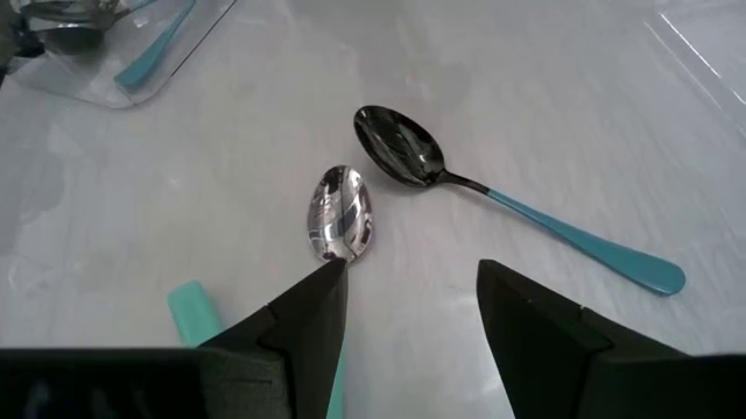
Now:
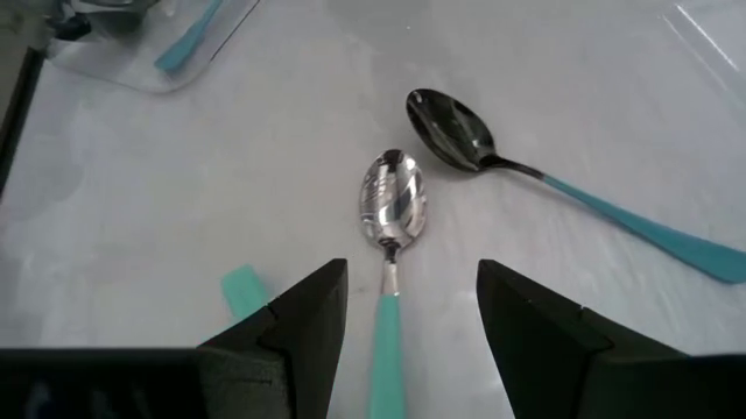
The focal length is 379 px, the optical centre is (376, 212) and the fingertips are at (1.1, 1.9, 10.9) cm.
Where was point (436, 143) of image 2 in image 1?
[383, 159]
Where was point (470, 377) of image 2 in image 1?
[415, 386]
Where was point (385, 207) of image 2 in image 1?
[329, 225]
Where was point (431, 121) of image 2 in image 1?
[377, 137]
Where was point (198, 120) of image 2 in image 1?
[160, 135]
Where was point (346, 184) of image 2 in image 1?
[298, 200]
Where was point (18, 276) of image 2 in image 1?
out of view
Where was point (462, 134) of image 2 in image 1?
[408, 149]
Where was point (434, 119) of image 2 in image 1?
[379, 134]
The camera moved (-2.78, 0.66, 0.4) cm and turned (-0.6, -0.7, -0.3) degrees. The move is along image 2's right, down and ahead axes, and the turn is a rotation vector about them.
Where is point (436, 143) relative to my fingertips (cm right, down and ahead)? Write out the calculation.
In image 1: (383, 159)
Lens distortion: small
Corrected for the turn = (383, 159) rotated by (0.6, 0.7, 0.3) degrees = (388, 155)
Disparity in x = 388 - 436 = -48 px
Pixels from centre = 388 - 376 = 12 px
Depth = (focal length * move right - pixels from centre * move ahead) / disparity = (379 * (-2.78) - 12 * 0.4) / (-48) = (-1053.62 - 4.8) / (-48) = -1058.42 / (-48) = 22.1 cm
Right of the camera = (x - centre x) * depth / focal length = (436 - 376) * 22.1 / 379 = 3.5 cm
Down from the camera = (y - centre y) * depth / focal length = (143 - 212) * 22.1 / 379 = -4.0 cm
Offset = (right, down, depth) - fingertips = (3.5, -4.0, 22.1) - (1.1, 1.9, 10.9) = (2.4, -5.9, 11.2) cm
Is that point where the fingertips would close? no
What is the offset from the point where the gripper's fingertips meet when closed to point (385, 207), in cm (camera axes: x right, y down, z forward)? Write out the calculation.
In image 1: (329, 225)
Lens distortion: small
Corrected for the turn = (329, 225) rotated by (0.6, 0.7, 0.3) degrees = (334, 221)
Disparity in x = 334 - 385 = -51 px
Pixels from centre = 334 - 376 = -42 px
Depth = (focal length * move right - pixels from centre * move ahead) / disparity = (379 * (-2.78) - (-42) * 0.4) / (-51) = (-1053.62 - (-16.8)) / (-51) = -1036.82 / (-51) = 20.3 cm
Right of the camera = (x - centre x) * depth / focal length = (385 - 376) * 20.3 / 379 = 0.5 cm
Down from the camera = (y - centre y) * depth / focal length = (207 - 212) * 20.3 / 379 = -0.3 cm
Offset = (right, down, depth) - fingertips = (0.5, -0.3, 20.3) - (1.1, 1.9, 10.9) = (-0.6, -2.2, 9.4) cm
Is that point where the fingertips would close? no
